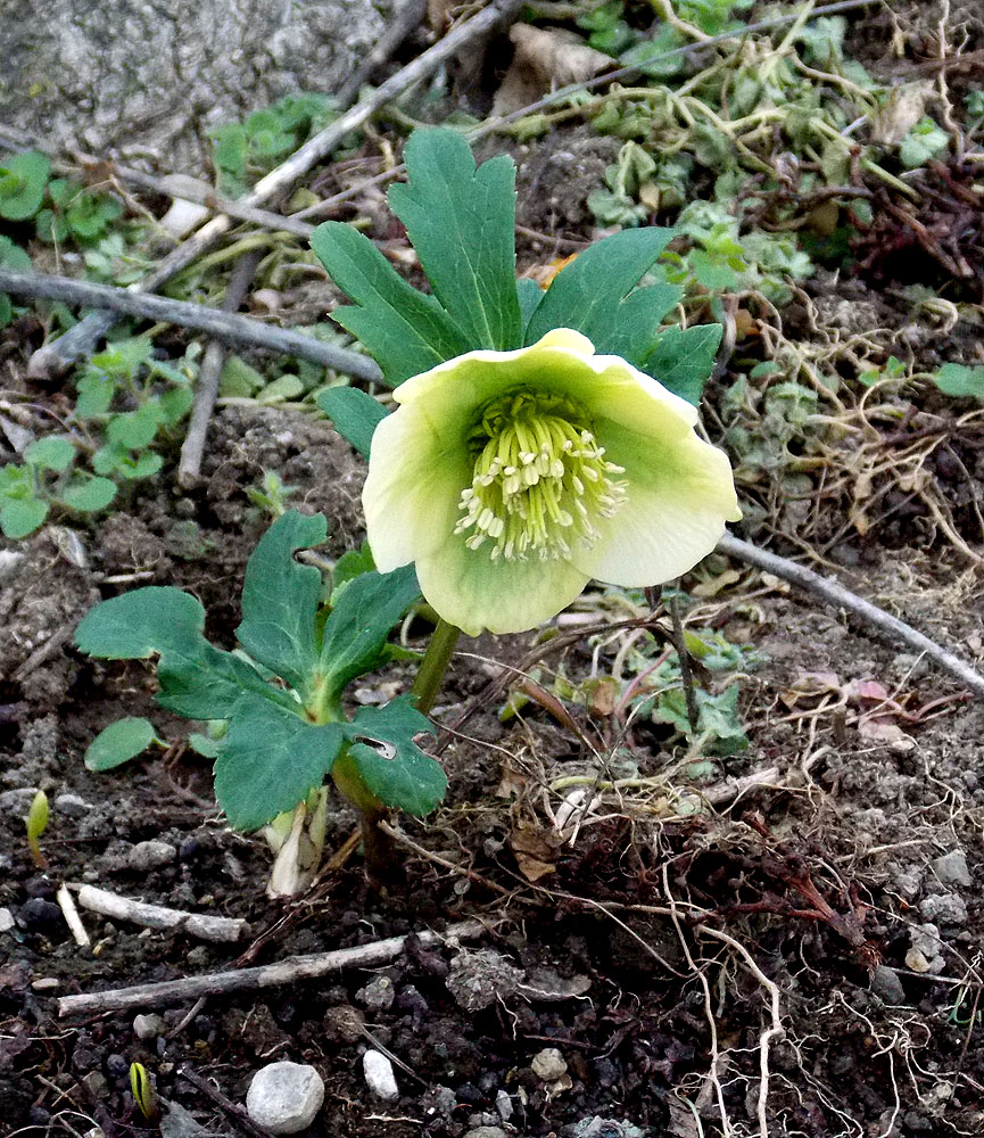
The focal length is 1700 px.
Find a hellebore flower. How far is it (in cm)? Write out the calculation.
Pixel: (540, 481)
Opposite edges: (363, 495), (728, 468)
Size in pixels = √((728 − 363)² + (495 − 468)²) = 366 px
Real size ≈ 6.4 cm
Distance = focal length × real size ÷ size in pixels = 1700 × 6.4 ÷ 366 = 29.7 cm
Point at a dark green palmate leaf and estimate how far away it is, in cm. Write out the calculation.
Pixel: (464, 234)
Opposite edges: (432, 130), (498, 348)
Size in pixels = √((498 − 432)² + (348 − 130)²) = 228 px
Real size ≈ 4.1 cm
Distance = focal length × real size ÷ size in pixels = 1700 × 4.1 ÷ 228 = 30.6 cm
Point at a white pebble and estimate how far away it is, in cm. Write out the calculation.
Pixel: (284, 1097)
Opposite edges: (249, 1113), (322, 1080)
Size in pixels = √((322 − 249)² + (1113 − 1080)²) = 80 px
Real size ≈ 1.4 cm
Distance = focal length × real size ÷ size in pixels = 1700 × 1.4 ÷ 80 = 29.8 cm
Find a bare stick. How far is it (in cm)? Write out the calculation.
Pixel: (256, 975)
Opposite edges: (58, 1013), (485, 928)
Size in pixels = √((485 − 58)² + (1013 − 928)²) = 435 px
Real size ≈ 8.1 cm
Distance = focal length × real size ÷ size in pixels = 1700 × 8.1 ÷ 435 = 31.7 cm
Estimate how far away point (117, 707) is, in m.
0.392
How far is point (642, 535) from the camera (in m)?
0.305
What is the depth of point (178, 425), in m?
0.444
